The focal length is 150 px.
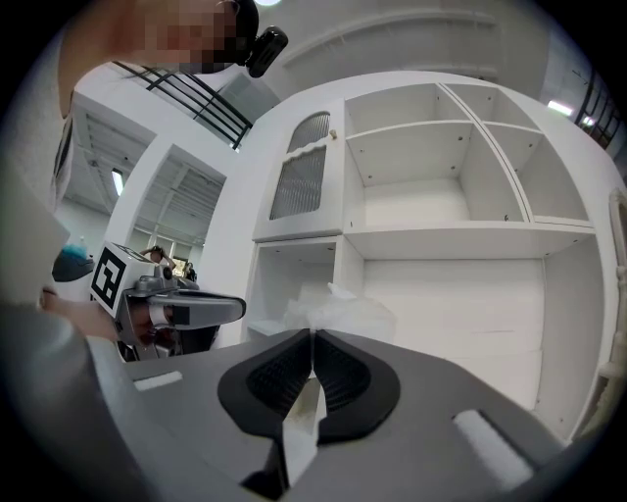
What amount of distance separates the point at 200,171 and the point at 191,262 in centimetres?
418.0

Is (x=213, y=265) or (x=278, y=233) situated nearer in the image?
(x=278, y=233)

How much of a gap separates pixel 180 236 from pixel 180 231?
158 millimetres

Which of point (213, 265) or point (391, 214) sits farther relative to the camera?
point (213, 265)

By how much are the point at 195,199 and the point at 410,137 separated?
3.378m

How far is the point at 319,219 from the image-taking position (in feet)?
1.123

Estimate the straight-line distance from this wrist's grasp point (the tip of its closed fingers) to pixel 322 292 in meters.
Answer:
0.468

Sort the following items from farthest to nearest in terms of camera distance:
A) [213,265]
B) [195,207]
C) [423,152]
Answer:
1. [195,207]
2. [213,265]
3. [423,152]

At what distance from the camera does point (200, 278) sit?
1.330 metres

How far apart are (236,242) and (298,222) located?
0.889 metres

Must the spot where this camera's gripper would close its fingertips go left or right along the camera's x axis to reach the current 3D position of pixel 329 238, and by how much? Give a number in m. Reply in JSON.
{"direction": "right", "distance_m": 0.042}

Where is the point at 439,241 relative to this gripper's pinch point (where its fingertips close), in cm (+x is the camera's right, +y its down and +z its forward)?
(28.5, -8.0, 16.5)

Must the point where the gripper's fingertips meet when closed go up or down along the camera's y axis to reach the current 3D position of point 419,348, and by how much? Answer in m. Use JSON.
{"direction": "down", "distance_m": 0.235}

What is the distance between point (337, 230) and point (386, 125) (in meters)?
0.661

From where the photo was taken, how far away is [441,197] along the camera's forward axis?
1.399ft

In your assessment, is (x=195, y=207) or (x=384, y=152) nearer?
(x=384, y=152)

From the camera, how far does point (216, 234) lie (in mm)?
1350

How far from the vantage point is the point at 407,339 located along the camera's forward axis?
1.236 ft

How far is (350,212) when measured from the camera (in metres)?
0.370

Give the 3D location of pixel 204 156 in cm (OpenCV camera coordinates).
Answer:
(-131.8, -116.9, 135.2)

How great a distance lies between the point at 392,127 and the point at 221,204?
1732mm

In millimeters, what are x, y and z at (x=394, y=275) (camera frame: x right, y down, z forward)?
(264, 70, 451)

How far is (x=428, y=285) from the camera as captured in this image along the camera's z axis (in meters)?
0.389

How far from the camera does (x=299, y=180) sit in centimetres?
42.6

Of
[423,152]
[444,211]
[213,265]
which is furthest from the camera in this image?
[213,265]

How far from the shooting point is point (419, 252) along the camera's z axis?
1.164 feet

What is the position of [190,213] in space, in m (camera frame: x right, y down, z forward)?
(-2.932, -0.961, 2.865)
